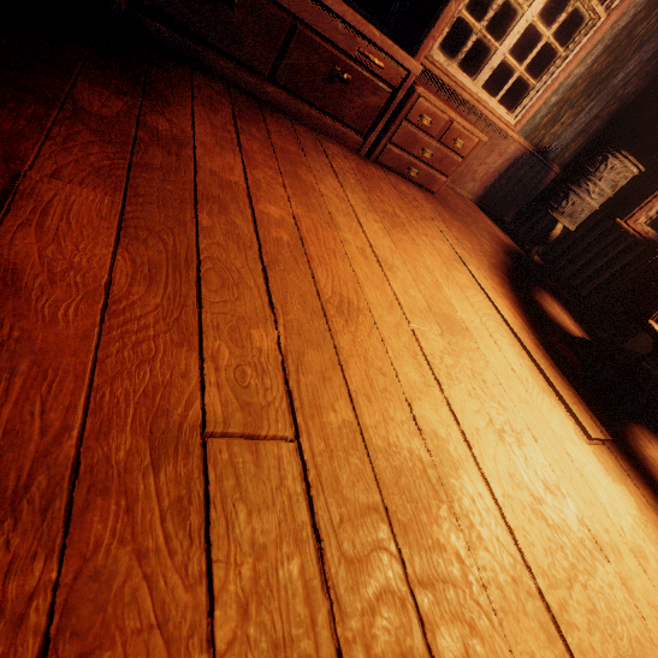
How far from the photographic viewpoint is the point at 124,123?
157 centimetres

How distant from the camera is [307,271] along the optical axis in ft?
5.24

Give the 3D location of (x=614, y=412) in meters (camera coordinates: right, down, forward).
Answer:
(1.87, 0.54, 2.51)

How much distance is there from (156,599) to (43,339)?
555 mm

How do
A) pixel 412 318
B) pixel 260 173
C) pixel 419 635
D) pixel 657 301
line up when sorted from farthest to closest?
pixel 657 301
pixel 260 173
pixel 412 318
pixel 419 635

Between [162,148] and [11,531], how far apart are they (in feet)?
4.82

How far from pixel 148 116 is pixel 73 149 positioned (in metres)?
0.56

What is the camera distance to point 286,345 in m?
1.24

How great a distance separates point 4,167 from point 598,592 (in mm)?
2243

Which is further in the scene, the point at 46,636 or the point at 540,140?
the point at 540,140

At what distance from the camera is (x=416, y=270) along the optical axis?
2258 millimetres

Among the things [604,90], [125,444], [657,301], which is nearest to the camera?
[125,444]

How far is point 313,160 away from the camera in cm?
253

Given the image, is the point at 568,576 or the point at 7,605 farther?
the point at 568,576

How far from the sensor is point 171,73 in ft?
7.13

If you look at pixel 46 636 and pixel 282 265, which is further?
pixel 282 265

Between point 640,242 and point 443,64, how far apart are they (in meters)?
2.75

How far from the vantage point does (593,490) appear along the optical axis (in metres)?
1.71

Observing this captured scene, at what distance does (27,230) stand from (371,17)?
328 centimetres

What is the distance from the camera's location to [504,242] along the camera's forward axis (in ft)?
13.7

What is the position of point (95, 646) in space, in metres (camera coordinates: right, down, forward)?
(-0.35, 0.47, 0.61)

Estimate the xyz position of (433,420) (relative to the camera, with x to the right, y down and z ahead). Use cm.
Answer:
(38, 33, 141)

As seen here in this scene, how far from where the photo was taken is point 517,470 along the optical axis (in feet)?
4.89
